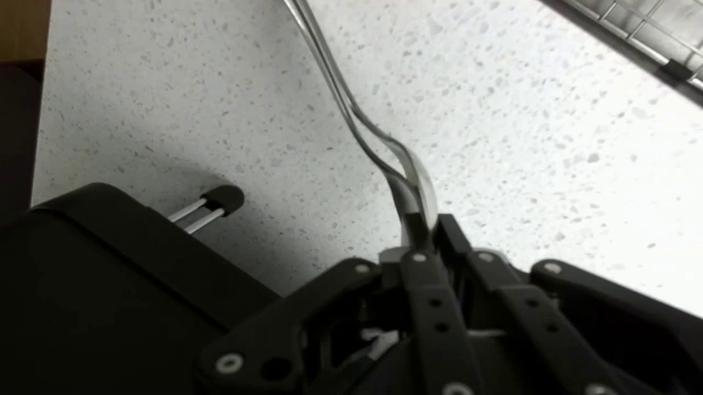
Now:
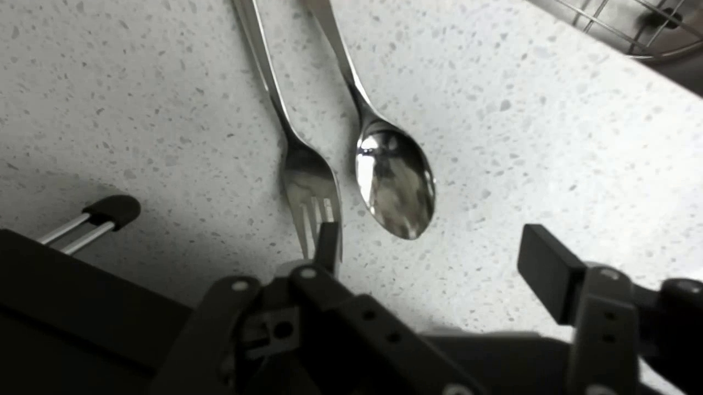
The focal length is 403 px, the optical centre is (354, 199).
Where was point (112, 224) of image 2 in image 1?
[222, 211]
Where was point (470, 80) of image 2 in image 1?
[561, 130]
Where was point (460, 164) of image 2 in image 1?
[539, 206]
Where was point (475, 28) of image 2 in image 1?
[575, 83]
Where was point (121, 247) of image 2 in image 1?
[222, 228]
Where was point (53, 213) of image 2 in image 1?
[173, 191]
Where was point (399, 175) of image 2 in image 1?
moved
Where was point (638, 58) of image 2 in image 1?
out of view
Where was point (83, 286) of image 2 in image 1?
[202, 262]
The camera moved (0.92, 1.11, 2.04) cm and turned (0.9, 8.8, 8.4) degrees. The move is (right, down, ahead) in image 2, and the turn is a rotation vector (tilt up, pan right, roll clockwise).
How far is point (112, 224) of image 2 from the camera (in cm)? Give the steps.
Same point in image 1: (222, 211)
Lens distortion: small
With the camera's turn undone = (222, 211) rotated by (-0.9, -8.8, -8.4) degrees = (153, 243)
Parallax in x = 153 - 112 = 41 px
Pixels from centre = 153 - 354 = -201 px
Depth = (focal length × move right - pixels from centre × move ahead) / parallax = (403 × 0.92 - (-201) × 2.04) / 41 = (370.76 - (-410.04)) / 41 = 780.8 / 41 = 19.0 cm
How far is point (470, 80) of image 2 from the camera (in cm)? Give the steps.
Same point in image 1: (561, 130)
Lens distortion: small
With the camera's turn undone = (561, 130) rotated by (-0.9, -8.8, -8.4) degrees = (477, 117)
Parallax in y = 117 - 80 = 37 px
Pixels from centre = 117 - 199 = -82 px
Depth = (focal length × move down - pixels from centre × move ahead) / parallax = (403 × 1.11 - (-82) × 2.04) / 37 = (447.33 - (-167.28)) / 37 = 614.61 / 37 = 16.6 cm
